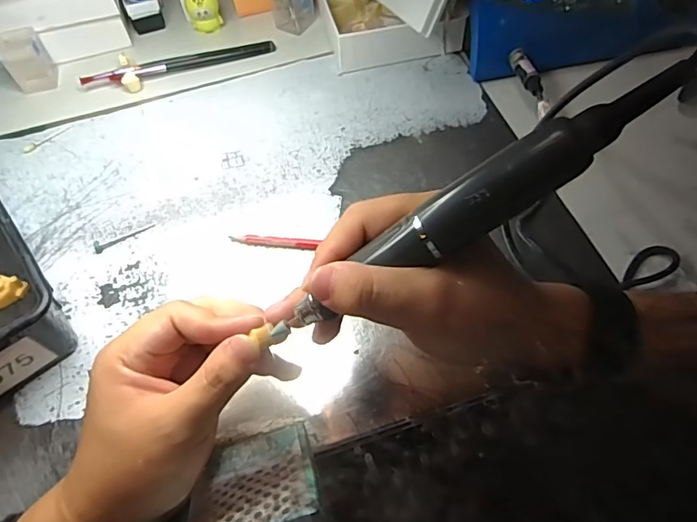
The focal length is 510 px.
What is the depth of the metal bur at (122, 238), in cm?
41.1
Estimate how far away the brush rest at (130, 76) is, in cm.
51.0
